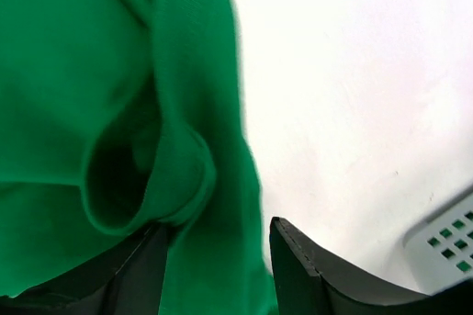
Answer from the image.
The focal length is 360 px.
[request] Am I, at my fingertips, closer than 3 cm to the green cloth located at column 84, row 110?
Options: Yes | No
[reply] No
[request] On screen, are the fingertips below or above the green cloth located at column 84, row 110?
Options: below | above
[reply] below
